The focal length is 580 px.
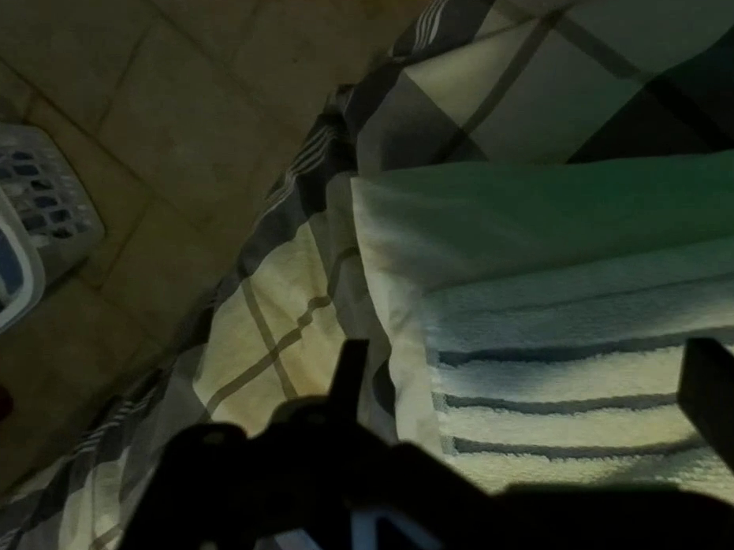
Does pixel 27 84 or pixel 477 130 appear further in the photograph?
pixel 27 84

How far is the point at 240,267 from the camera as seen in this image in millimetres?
497

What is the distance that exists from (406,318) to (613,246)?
9.9 centimetres

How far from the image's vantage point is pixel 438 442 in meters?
0.282

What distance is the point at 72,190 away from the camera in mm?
1248

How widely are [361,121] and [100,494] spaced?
420 millimetres

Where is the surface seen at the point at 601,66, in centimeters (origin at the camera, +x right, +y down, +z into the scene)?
(12.0, -10.7, 28.7)

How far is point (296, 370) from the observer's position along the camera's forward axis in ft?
1.354

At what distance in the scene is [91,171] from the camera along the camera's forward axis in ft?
4.147

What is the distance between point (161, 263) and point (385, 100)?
3.278 ft

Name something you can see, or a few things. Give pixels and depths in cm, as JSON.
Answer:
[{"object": "tiled floor", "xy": [150, 255], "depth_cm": 129.0}]

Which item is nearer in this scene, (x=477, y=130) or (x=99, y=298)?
(x=477, y=130)

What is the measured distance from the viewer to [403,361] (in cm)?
27.8

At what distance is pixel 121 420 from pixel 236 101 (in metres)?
0.659

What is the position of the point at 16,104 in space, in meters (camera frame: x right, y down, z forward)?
(-0.717, -0.352, 1.273)

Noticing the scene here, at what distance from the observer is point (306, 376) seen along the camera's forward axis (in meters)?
0.406

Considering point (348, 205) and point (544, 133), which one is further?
point (348, 205)

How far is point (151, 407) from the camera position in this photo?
0.545 metres
